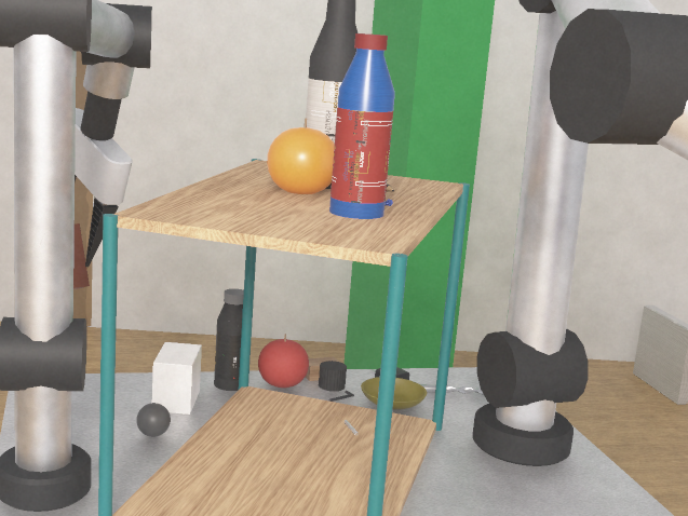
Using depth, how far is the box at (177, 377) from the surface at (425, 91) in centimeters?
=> 154.0
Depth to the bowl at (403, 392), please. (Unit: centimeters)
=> 131.8
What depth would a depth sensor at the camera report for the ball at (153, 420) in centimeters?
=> 111.4
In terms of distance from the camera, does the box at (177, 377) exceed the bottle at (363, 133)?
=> Yep
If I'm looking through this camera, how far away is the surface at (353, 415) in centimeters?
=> 122.1
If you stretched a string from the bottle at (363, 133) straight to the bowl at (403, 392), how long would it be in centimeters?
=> 52.2
